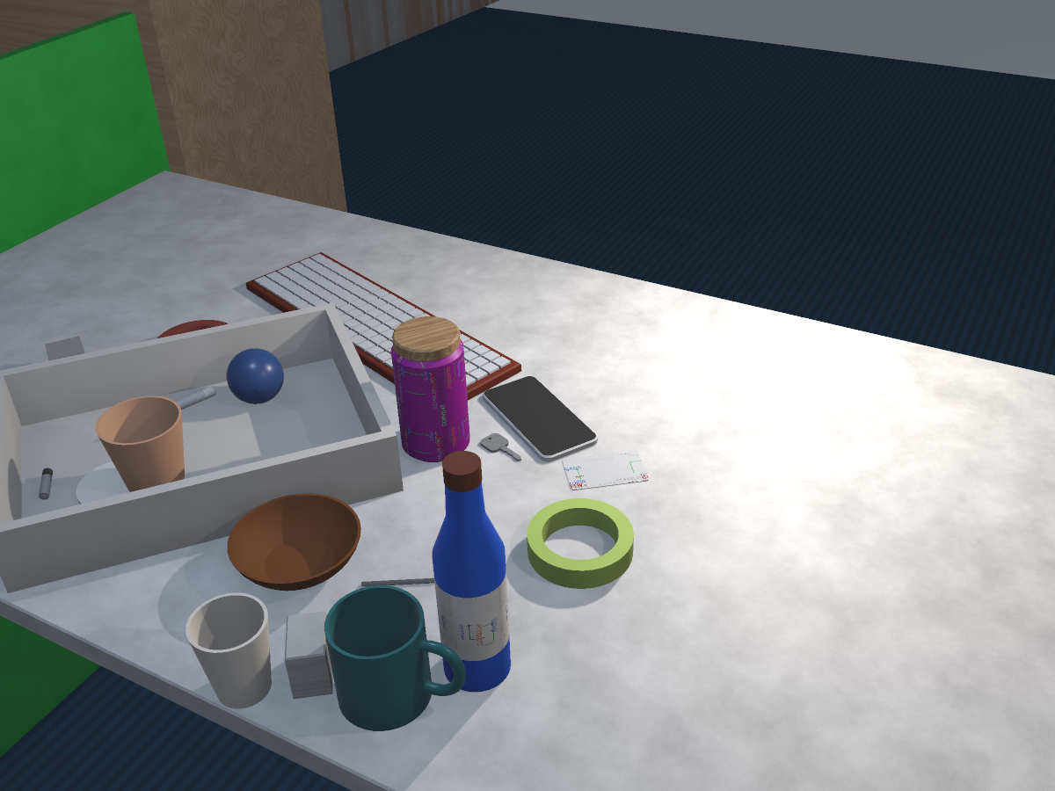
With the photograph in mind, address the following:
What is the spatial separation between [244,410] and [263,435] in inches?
2.34

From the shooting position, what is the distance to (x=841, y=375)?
1.32 metres

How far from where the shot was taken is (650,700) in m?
0.92

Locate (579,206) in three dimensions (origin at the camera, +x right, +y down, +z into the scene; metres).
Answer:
(0.181, -0.656, 3.724)

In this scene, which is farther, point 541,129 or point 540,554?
point 541,129

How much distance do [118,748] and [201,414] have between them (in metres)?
0.95

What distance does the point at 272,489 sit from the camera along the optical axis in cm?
109.8

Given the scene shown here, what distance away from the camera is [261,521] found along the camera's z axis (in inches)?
42.87

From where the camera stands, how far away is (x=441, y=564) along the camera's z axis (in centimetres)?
86.2

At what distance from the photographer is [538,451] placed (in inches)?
47.22

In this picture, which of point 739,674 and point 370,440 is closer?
point 739,674

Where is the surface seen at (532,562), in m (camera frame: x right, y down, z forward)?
(0.005, 0.165, 1.057)

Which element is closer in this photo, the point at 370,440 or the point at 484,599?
the point at 484,599

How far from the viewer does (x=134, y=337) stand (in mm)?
1436

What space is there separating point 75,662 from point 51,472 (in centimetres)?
98.3

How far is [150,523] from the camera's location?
3.497ft

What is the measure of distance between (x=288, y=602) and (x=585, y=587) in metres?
0.28
